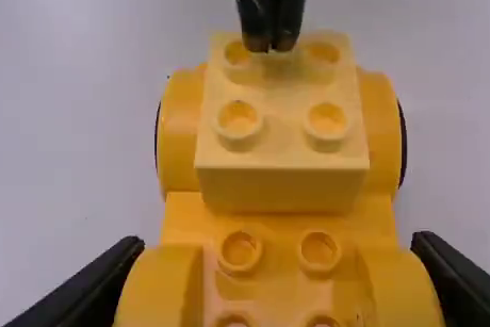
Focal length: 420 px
[request] Am I, at my fingertips, closer than 6 centimetres to the block located at <282, 137>? Answer yes or no.
[reply] yes
